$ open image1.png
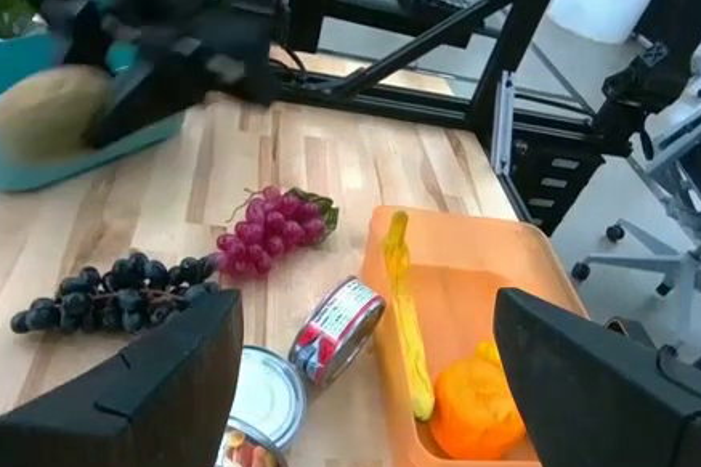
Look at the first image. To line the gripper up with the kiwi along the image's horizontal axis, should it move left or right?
Left
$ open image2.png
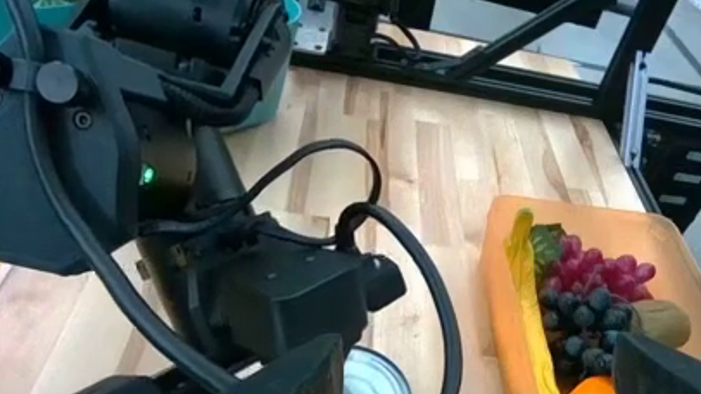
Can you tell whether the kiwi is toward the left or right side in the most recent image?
Right
